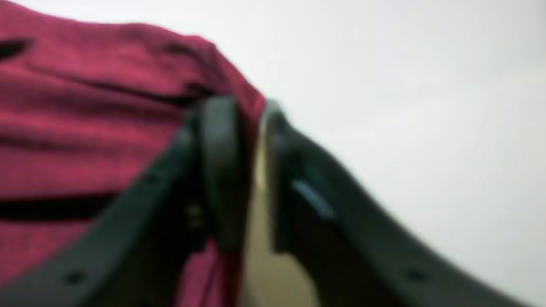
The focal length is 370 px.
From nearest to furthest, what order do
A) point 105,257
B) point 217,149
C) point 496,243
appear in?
point 105,257, point 217,149, point 496,243

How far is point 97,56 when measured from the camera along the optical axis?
0.16 m

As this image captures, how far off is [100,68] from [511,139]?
181 millimetres

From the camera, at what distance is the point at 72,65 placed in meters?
0.16

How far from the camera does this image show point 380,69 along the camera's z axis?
0.17 m

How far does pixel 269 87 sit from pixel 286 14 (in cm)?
4.2

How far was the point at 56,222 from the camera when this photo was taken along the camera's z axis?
0.15 metres

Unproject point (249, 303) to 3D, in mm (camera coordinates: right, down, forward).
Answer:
(-9, 55, 133)

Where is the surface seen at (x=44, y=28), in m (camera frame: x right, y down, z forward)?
(-0.112, -0.061, 0.170)

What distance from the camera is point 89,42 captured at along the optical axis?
167 mm

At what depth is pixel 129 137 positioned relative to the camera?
0.15 metres

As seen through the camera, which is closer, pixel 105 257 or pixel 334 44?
pixel 105 257

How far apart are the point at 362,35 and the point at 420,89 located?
3.8cm

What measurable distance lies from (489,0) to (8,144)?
9.24 inches

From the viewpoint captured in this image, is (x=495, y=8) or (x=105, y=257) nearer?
(x=105, y=257)

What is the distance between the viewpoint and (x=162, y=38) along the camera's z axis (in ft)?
0.53

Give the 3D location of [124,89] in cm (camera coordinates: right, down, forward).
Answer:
(-6.6, -2.8, 15.7)

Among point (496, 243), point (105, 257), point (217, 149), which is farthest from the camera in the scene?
point (496, 243)

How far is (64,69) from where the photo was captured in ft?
0.53

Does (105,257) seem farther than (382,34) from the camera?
No

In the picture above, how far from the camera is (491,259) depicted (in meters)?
0.14

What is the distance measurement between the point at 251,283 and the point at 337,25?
0.414 ft

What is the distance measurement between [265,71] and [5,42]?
0.417 feet
